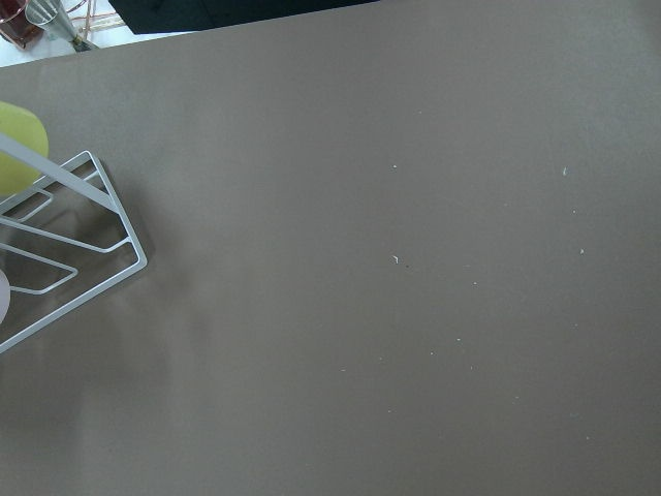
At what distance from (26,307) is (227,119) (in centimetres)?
25.9

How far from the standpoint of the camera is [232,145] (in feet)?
1.515

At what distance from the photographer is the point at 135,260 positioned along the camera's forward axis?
1.463 feet

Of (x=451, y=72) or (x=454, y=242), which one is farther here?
(x=451, y=72)

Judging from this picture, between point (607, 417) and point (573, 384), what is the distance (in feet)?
0.111

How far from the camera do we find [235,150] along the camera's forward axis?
1.510 ft

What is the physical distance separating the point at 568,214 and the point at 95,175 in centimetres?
43.4

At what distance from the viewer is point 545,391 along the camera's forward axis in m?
0.381

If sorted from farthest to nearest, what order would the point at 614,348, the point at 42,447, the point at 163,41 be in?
the point at 163,41 → the point at 42,447 → the point at 614,348

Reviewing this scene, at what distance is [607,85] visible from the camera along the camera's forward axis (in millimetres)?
430

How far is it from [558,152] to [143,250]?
386mm

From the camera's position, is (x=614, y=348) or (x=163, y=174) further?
(x=163, y=174)

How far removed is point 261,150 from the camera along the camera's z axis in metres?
0.457

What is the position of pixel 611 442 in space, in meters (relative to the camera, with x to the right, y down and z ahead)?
(0.216, 0.148, 0.367)

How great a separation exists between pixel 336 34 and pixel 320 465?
1.302 ft

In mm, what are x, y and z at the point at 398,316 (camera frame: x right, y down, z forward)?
(57, 56, 408)

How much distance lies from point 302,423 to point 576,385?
222 mm

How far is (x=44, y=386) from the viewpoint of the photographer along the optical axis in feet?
1.417

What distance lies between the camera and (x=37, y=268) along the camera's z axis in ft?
1.497

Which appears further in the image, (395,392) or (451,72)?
(451,72)

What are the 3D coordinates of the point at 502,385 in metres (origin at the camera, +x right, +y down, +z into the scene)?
(0.138, 0.109, 0.386)

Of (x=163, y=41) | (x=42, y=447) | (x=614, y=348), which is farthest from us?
(x=163, y=41)

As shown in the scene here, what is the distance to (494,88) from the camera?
44.2cm
